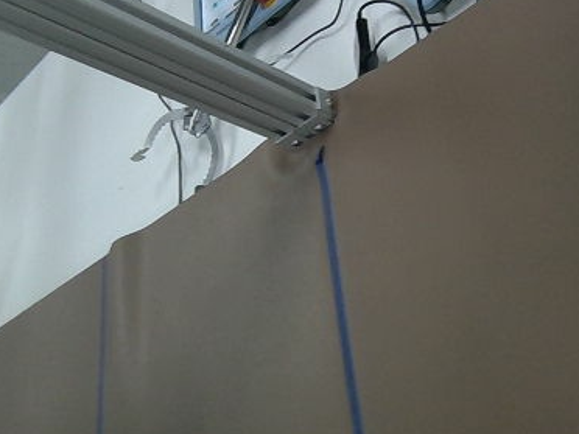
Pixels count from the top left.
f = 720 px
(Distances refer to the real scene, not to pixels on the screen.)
What's the spatial distance between the spot at x=243, y=84 and the spot at x=290, y=91? Round it.
0.05 m.
Tell me how far into the scene the spot at x=30, y=78 sits, measured from the camera. Round it.
1.68 m.
Need depth of the spot at x=290, y=91 from the camera. Round it.
0.63 m.
Any idea how far the spot at x=147, y=142 is from the spot at x=361, y=260? Round it.
0.55 m.
Between the spot at x=139, y=380 and the spot at x=364, y=350, which is nearer the lens?
The spot at x=364, y=350.
Depth comparison between the spot at x=147, y=142 and the spot at x=243, y=84: which is farther?
The spot at x=147, y=142.
